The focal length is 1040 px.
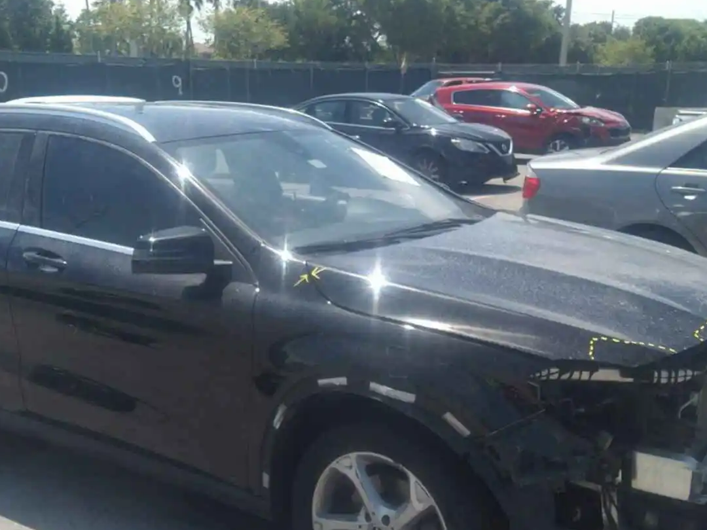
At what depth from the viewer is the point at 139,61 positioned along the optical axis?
907 inches

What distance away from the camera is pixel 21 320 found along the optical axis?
430 cm

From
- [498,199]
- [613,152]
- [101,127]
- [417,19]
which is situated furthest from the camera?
[417,19]

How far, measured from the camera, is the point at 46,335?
4220mm

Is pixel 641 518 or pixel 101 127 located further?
pixel 101 127

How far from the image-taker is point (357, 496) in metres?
3.45

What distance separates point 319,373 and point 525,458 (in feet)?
2.44

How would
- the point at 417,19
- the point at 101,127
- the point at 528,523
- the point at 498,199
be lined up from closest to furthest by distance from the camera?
1. the point at 528,523
2. the point at 101,127
3. the point at 498,199
4. the point at 417,19

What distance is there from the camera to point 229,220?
384 centimetres

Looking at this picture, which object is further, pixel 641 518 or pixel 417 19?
pixel 417 19

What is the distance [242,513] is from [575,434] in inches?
72.3

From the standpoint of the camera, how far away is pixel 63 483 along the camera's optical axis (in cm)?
475

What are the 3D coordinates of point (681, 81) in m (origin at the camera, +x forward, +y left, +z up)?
(32.70, -10.06, 5.61)

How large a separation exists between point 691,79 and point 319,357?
31679mm

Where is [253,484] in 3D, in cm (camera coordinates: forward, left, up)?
(368, 36, -79)

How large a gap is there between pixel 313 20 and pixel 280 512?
187 ft

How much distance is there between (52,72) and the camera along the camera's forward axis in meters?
21.0

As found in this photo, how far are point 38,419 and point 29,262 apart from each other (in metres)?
0.68

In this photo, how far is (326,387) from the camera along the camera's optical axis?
335 cm

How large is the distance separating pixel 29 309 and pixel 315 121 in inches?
68.5

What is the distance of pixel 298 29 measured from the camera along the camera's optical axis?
59.0 metres

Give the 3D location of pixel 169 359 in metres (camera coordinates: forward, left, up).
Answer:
(3.82, 0.69, -0.35)

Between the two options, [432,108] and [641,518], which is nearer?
[641,518]
